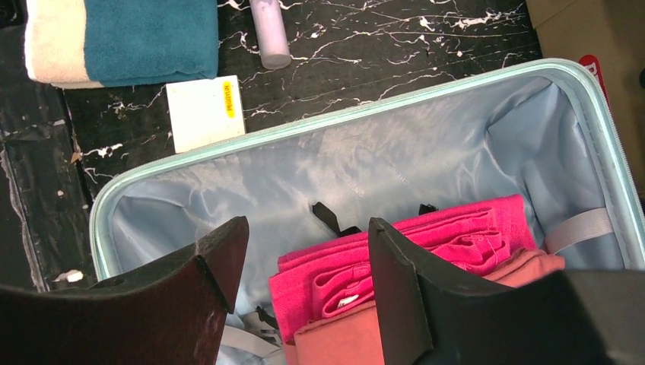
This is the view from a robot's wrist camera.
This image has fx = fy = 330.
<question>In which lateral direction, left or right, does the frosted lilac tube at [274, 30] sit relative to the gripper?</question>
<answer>My answer: left.</answer>
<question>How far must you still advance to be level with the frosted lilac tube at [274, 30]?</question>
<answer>About 26.5 centimetres.</answer>
